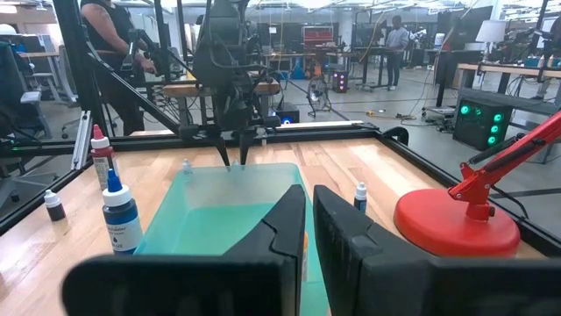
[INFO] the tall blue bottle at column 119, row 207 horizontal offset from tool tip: 6.7 inches to the left
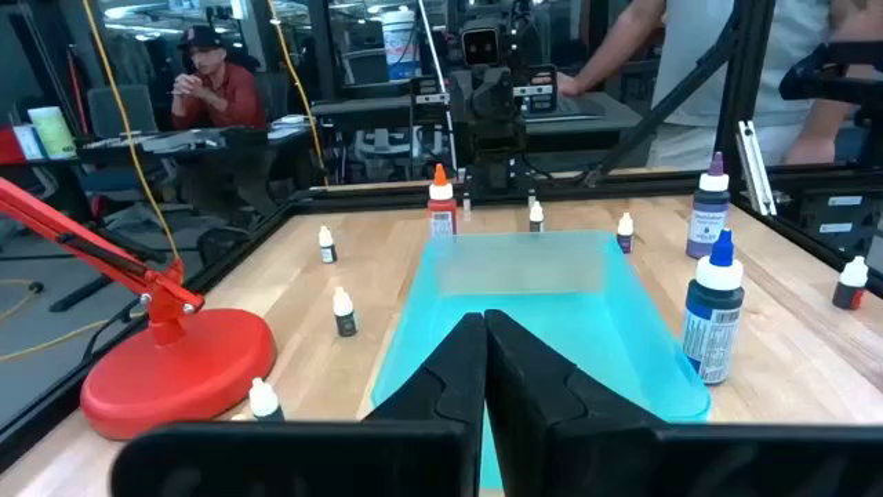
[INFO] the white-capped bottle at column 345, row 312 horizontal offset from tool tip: 4.2 inches to the left
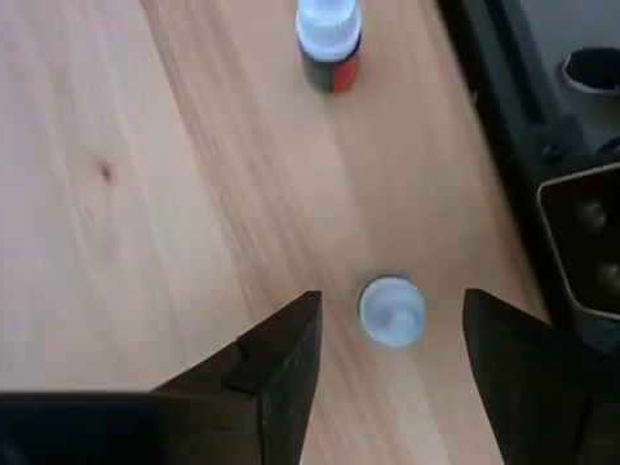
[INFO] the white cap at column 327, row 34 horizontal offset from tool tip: 0.7 inches to the left
